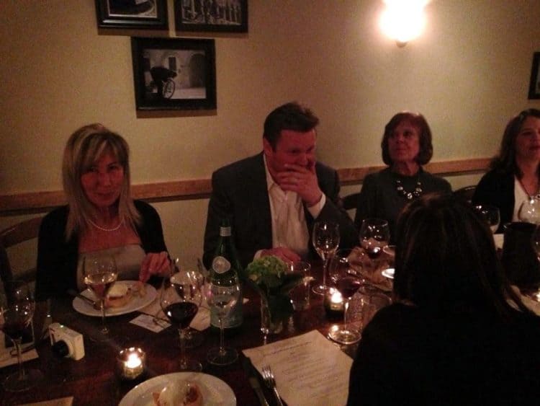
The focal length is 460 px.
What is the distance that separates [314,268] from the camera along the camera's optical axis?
5.71 ft

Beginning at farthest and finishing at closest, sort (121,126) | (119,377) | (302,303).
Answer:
(121,126)
(302,303)
(119,377)

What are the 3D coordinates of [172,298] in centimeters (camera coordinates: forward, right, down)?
(118, -25, 25)

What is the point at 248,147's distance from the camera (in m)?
2.82

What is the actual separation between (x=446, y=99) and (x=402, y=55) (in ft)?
1.68

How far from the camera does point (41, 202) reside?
2447mm

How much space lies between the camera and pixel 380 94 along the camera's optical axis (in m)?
3.10

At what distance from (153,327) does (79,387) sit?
0.92 ft

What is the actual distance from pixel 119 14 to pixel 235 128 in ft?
2.86

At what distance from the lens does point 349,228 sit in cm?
198

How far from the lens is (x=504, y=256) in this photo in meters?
1.57

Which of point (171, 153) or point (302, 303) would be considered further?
point (171, 153)

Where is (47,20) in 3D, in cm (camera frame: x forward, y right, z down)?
(229, -112, -92)

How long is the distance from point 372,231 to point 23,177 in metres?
1.86

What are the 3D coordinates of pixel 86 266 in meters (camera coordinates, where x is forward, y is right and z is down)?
(1.36, -0.55, 0.19)

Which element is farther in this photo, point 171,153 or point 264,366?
point 171,153

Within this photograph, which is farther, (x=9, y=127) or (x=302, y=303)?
(x=9, y=127)

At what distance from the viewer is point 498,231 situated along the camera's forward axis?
7.59 ft

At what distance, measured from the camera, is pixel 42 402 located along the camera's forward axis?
974mm

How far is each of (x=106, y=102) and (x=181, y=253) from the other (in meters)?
0.99

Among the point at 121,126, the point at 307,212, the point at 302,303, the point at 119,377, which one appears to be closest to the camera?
the point at 119,377

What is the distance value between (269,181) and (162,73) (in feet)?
3.11

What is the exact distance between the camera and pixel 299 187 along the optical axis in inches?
78.0
